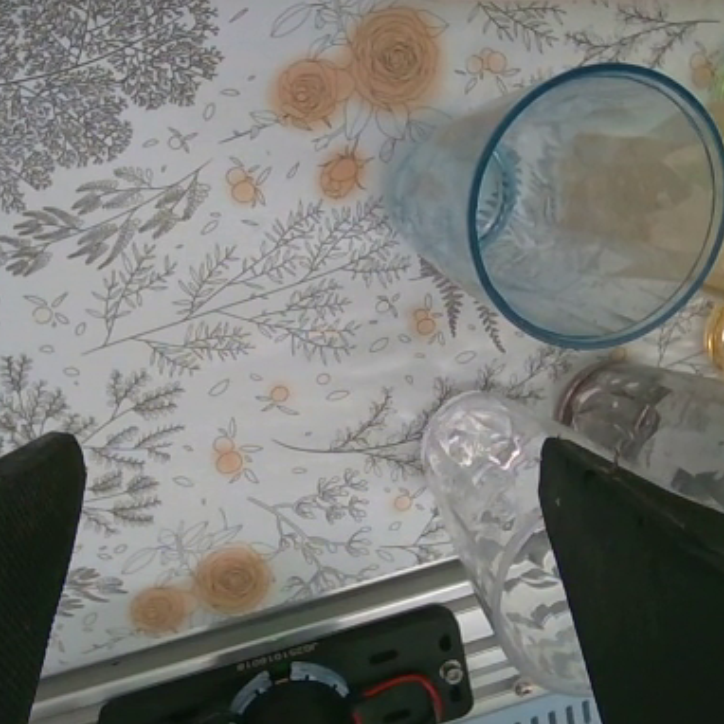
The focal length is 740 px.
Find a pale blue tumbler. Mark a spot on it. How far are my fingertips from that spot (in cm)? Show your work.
Where the fingertips would meet: pixel (307, 451), depth ≈ 14.9 cm
Pale blue tumbler: pixel (571, 203), depth ≈ 32.1 cm
Forward = object depth − fingertip depth = 32.1 − 14.9 = 17.2 cm
Right of the fingertips ≈ 11.6 cm
Down from the fingertips ≈ -8.6 cm
Distance = √(forward² + right² + down²) = √(17.2² + 11.6² + (-8.6)²) = 22.5 cm
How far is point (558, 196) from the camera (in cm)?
33.7
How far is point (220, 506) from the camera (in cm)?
37.4
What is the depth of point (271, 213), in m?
0.341
